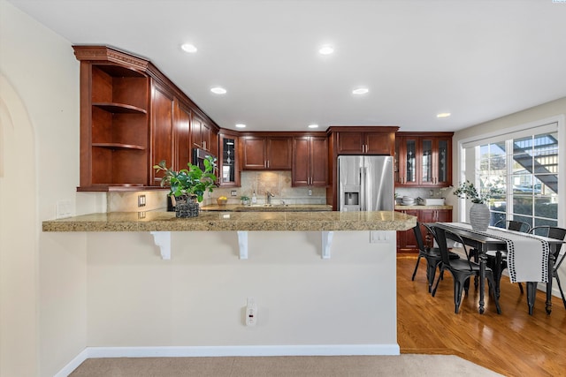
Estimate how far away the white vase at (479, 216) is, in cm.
322.5
